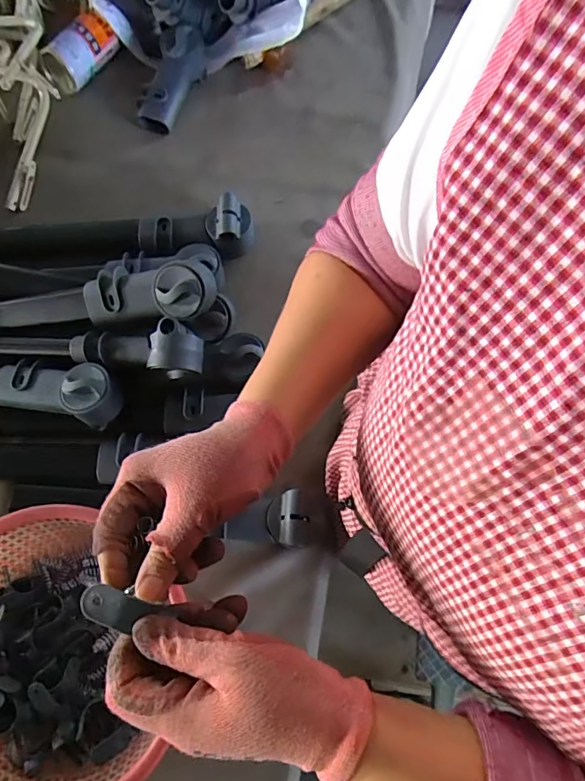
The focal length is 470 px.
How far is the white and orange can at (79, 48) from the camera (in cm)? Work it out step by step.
Edges: (48, 81), (109, 25)
Physical size ≈ 13.2 cm
Size in the image = √((109 - 48)² + (81 - 25)²) = 83 px
Depth = focal length · physical size / size in the image = 470 · 13.2 / 83 = 74.7 cm
